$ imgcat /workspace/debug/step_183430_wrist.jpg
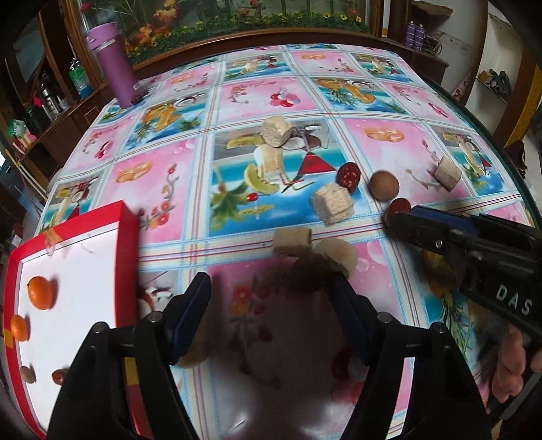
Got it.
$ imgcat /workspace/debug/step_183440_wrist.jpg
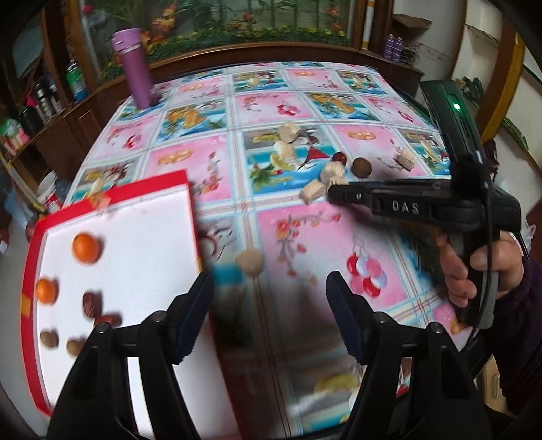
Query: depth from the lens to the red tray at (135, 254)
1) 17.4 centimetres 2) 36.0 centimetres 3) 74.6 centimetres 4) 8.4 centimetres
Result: 1)
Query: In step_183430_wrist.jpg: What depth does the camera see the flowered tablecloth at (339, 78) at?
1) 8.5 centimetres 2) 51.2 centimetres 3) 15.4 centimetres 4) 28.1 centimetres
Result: 4)
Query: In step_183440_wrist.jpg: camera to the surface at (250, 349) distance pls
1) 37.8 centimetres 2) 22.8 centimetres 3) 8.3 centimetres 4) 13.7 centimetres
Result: 4)
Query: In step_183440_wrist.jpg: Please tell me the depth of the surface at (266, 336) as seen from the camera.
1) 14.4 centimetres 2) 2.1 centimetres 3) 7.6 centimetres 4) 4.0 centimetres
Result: 1)
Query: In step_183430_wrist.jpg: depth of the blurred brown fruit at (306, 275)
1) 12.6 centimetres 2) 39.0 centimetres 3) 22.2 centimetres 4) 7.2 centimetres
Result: 1)
